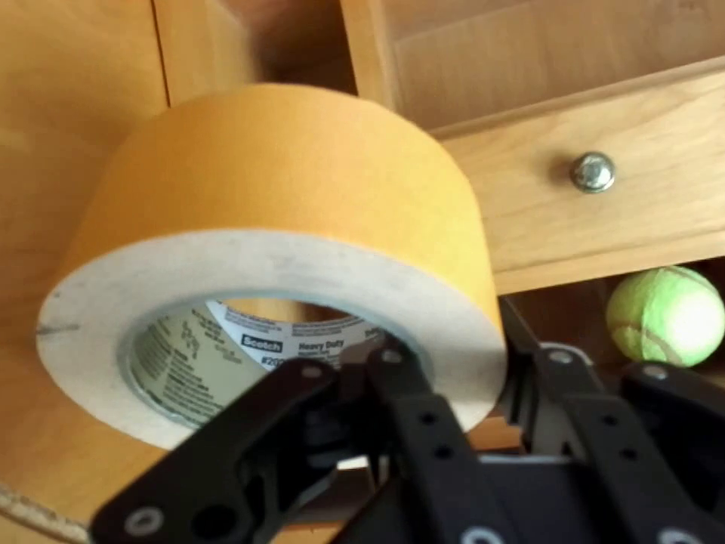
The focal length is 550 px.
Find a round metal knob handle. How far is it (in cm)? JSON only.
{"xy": [593, 171], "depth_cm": 28.1}
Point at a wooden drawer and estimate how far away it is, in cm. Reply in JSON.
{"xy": [701, 143], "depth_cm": 27.9}
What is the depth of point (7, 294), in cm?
18.4
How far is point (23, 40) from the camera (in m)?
0.212
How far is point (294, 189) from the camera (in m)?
0.111
